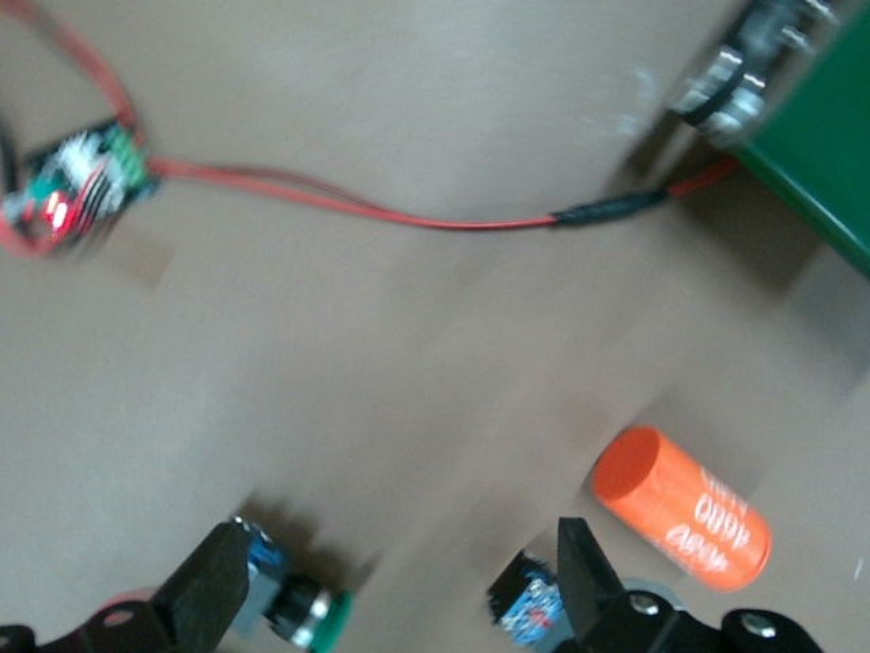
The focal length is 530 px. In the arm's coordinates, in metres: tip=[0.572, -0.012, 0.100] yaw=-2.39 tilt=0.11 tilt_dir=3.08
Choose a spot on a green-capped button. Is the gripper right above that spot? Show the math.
Green-capped button: pixel (297, 607)
Spot straight below the gripper: (403, 417)
Error right in the picture ≈ -0.056 m
Error up in the picture ≈ -0.086 m
Picture right, in the arm's axes = (cos(yaw), sin(yaw)) = (cos(-2.39), sin(-2.39)) = (-0.731, -0.683)
Picture up, in the arm's axes = (-sin(yaw), cos(yaw)) = (0.683, -0.731)
Move = error right * picture right + error up * picture up = -0.056 * (-0.731, -0.683) + (-0.086) * (0.683, -0.731) = (-0.018, 0.101) m
New position = tip + move = (0.572, -0.012) + (-0.018, 0.101) = (0.554, 0.089) m
Length of the move = sqrt((-0.018)^2 + 0.101^2) = 0.103 m
Lined up (within 0.02 m)? 0.103 >= 0.02, so no
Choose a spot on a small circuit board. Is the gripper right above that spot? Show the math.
Small circuit board: pixel (75, 184)
Spot straight below the gripper: (403, 417)
Error right in the picture ≈ -0.140 m
Error up in the picture ≈ 0.118 m
Picture right, in the arm's axes = (cos(yaw), sin(yaw)) = (cos(-2.39), sin(-2.39)) = (-0.731, -0.683)
Picture up, in the arm's axes = (-sin(yaw), cos(yaw)) = (0.683, -0.731)
Move = error right * picture right + error up * picture up = -0.140 * (-0.731, -0.683) + 0.118 * (0.683, -0.731) = (0.183, 0.009) m
New position = tip + move = (0.572, -0.012) + (0.183, 0.009) = (0.755, -0.003) m
Length of the move = sqrt(0.183^2 + 0.009^2) = 0.183 m
Lined up (within 0.02 m)? 0.183 >= 0.02, so no
